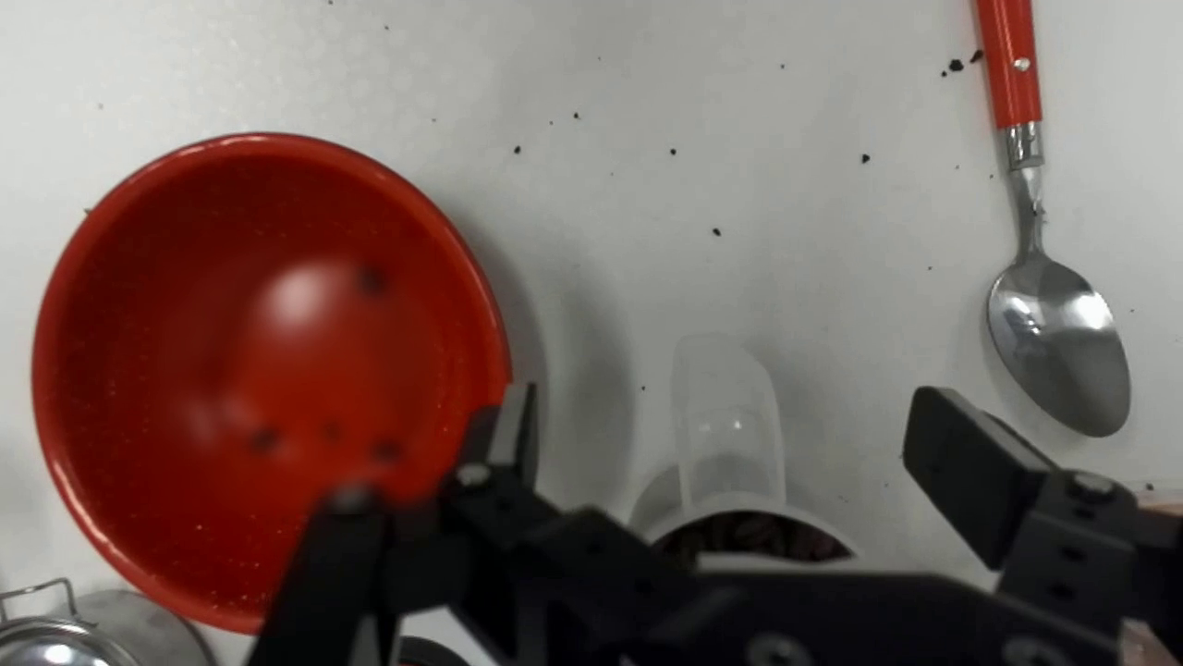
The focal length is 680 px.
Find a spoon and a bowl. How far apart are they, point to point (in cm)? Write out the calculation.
Spoon: at (1049, 317), depth ≈ 23.6 cm
Bowl: at (273, 350), depth ≈ 28.0 cm
Difference in the image plane ≈ 29.1 cm
Depth difference = 28.0 - 23.6 = 4.4 cm
Total distance = sqrt(difference in the image plane^2 + depth difference^2) = sqrt(29.1^2 + 4.4^2) = 29.4 cm
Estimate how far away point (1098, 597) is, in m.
0.084
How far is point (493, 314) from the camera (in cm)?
22.3
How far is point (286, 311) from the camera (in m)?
0.278
